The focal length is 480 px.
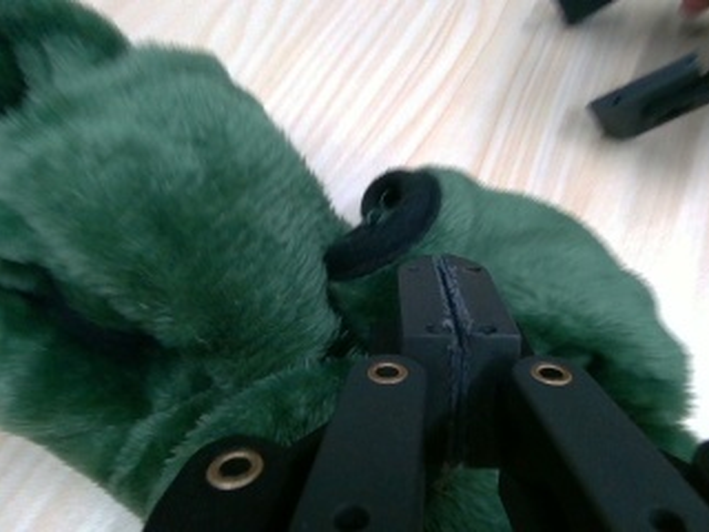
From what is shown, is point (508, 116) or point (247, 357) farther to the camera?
point (508, 116)

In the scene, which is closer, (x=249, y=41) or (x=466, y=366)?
(x=466, y=366)

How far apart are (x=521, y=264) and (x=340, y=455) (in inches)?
2.77

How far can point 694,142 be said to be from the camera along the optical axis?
0.652 feet

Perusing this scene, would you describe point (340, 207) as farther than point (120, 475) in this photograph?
Yes

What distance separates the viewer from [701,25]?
23.5cm

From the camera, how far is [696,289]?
6.54 inches

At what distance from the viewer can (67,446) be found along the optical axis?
0.118 metres

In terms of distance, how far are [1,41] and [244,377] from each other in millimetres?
138

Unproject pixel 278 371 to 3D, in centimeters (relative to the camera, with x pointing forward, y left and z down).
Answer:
(10.8, 1.7, 2.3)

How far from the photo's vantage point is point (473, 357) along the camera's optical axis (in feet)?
0.258

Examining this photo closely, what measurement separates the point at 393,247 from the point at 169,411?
6.4cm

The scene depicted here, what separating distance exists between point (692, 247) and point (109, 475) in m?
0.204

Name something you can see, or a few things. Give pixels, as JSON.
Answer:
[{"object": "plush toy", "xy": [149, 267]}]

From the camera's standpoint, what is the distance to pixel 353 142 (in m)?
0.201

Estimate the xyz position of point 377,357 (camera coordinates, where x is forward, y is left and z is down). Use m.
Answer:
(0.075, -0.004, 0.014)

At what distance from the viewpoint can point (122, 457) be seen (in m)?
0.114

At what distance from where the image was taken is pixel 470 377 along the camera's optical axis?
7.9 cm
